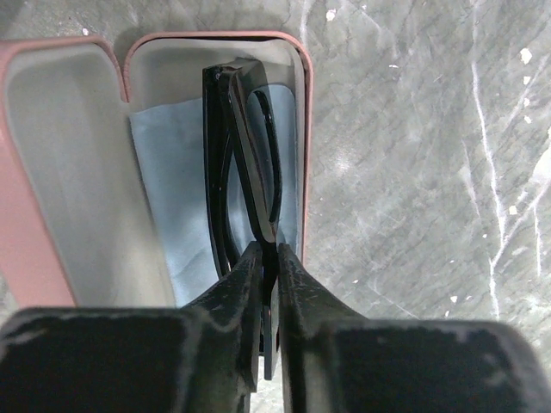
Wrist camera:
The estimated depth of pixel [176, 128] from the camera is 144 millimeters.
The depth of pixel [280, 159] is 156 millimeters.
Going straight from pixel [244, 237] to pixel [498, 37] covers 142 millimeters.
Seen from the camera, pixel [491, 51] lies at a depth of 144 millimeters.
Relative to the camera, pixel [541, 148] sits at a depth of 169 millimeters.
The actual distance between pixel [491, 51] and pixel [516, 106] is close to 31 millimeters.
